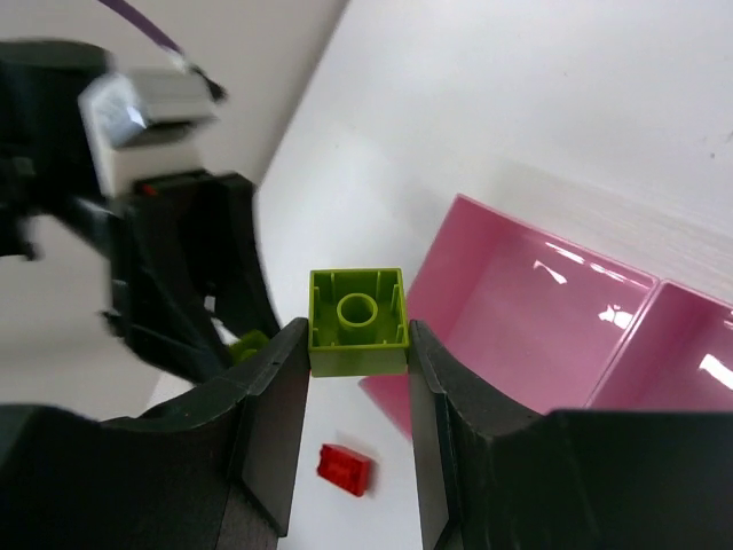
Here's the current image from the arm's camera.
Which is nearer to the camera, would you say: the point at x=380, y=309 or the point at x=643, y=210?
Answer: The nearer to the camera, of the point at x=380, y=309 and the point at x=643, y=210, is the point at x=380, y=309.
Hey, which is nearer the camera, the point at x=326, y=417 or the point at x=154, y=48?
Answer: In the depth comparison of the point at x=326, y=417 and the point at x=154, y=48, the closer one is the point at x=326, y=417.
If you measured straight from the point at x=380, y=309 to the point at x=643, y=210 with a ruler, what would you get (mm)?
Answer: The point at x=380, y=309 and the point at x=643, y=210 are 236 millimetres apart.
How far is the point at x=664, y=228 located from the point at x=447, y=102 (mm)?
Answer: The distance from the point at x=664, y=228 to the point at x=447, y=102 is 254 millimetres.
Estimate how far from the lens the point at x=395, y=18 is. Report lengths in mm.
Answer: The depth of the point at x=395, y=18 is 564 millimetres.
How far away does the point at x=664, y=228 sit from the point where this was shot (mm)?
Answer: The point at x=664, y=228 appears at a camera distance of 288 millimetres.
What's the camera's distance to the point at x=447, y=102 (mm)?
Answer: From the lens, the point at x=447, y=102 is about 462 millimetres away.
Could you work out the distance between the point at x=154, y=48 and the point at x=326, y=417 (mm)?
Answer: From the point at x=154, y=48 to the point at x=326, y=417 it is 518 millimetres.
